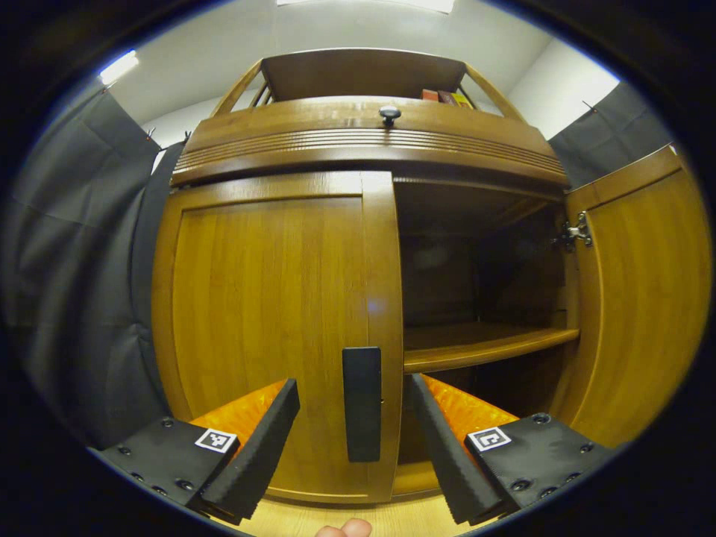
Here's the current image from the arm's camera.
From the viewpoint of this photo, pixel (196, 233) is 218 mm away.
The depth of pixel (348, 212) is 234 mm.
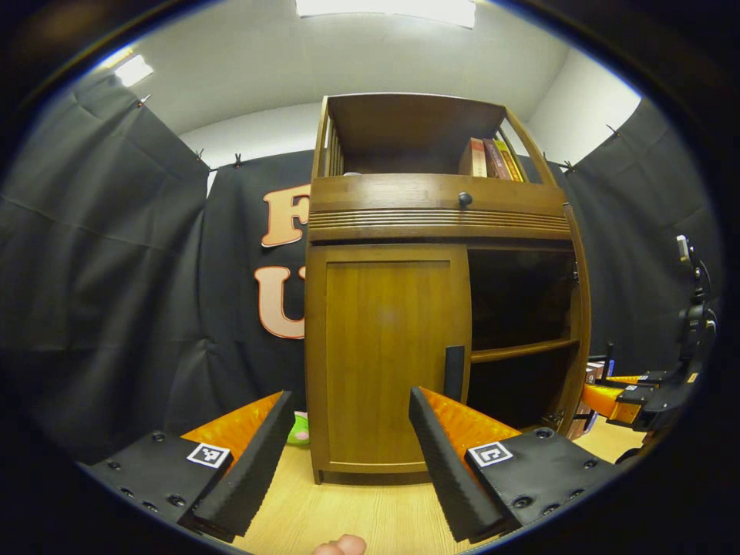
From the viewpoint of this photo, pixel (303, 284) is 932 mm away.
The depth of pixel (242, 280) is 956 mm.
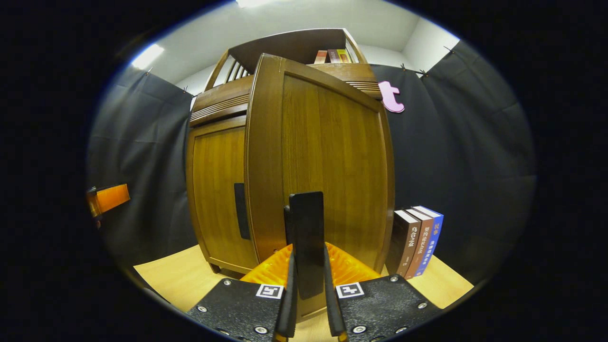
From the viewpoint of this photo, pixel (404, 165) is 759 mm away.
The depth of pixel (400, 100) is 759 mm.
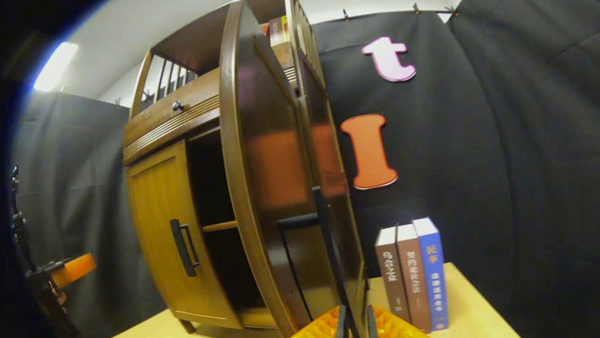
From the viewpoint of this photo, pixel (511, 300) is 582 mm away.
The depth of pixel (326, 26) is 1017 mm.
